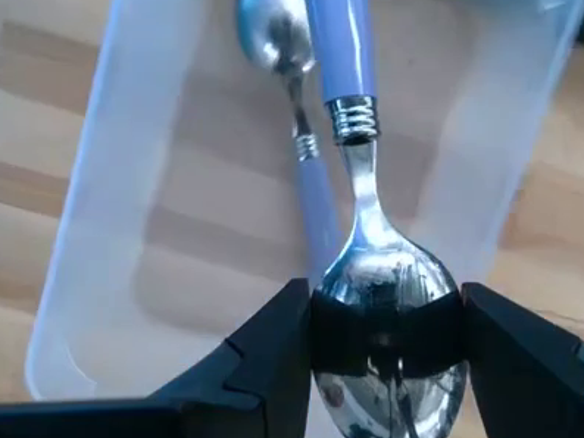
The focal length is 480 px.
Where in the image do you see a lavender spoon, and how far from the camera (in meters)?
(367, 234), 0.098 meters

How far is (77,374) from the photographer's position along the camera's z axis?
22.3 centimetres

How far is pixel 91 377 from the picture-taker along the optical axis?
22.3 cm

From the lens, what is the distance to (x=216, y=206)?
20.9 centimetres

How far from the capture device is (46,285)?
216mm

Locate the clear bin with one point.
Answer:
[109, 219]

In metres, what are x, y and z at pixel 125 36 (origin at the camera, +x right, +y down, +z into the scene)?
(-0.065, -0.072, 0.197)

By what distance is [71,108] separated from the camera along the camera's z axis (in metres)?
0.203

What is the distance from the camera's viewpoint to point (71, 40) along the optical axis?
19.8cm

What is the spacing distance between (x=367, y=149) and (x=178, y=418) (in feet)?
0.254

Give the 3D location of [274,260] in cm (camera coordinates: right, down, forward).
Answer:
(-0.7, 1.8, 21.3)

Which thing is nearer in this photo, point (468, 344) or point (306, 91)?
point (468, 344)

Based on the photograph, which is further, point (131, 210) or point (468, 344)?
point (131, 210)

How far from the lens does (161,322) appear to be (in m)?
0.218

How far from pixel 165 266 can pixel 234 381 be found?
0.518ft

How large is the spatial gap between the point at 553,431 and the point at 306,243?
153 millimetres

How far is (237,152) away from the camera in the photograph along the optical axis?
0.205 m

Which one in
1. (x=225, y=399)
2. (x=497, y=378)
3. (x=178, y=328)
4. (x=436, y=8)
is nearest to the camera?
(x=225, y=399)

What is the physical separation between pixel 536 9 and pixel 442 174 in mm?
81
